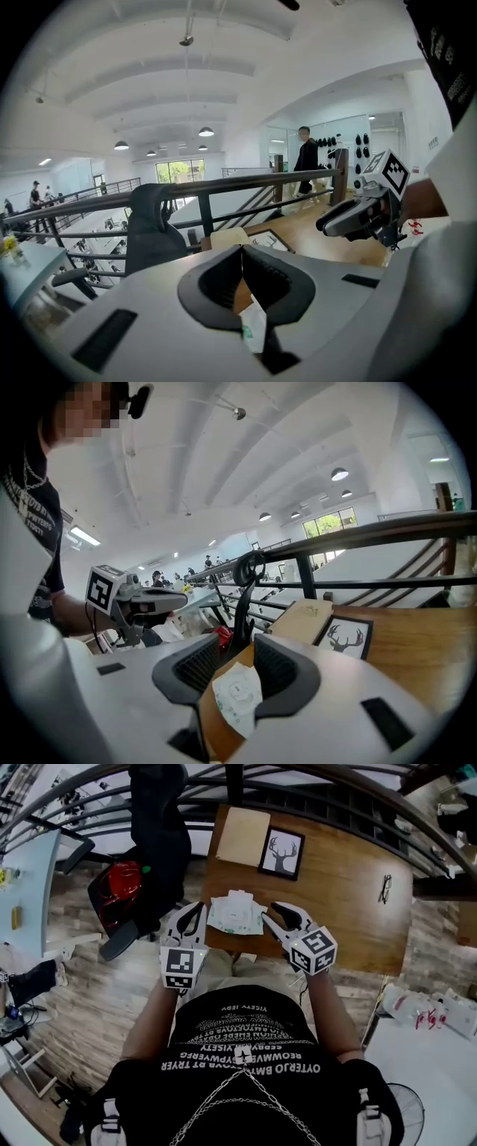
Input: Please report the distance between the lens and the spot at (237, 623). Roughly is fine.
Output: Approximately 0.4 m.
Input: Range to the spot at (288, 484)? Roughly is fine.
Output: The spot at (288, 484) sits about 3.8 m away.
Input: How far is the spot at (307, 483) from where the picture was taken? Roughly is fine.
Output: 3.7 m, roughly.
Input: distance from camera to the spot at (262, 572)? Roughly is fine.
Output: Roughly 0.6 m from the viewpoint.
Input: Is the spot at (299, 628) nearer than 0.1 m to the camera or not?
Output: no
Input: Between the spot at (237, 623) and the spot at (307, 483), how far is it? Roughly is fine.
Output: My estimate is 6.1 m.
Input: The spot at (201, 487) — depth? Roughly is fine.
Output: 3.1 m or so.
Input: Let me know the depth of the spot at (246, 476). Roughly is fine.
Output: About 3.1 m.
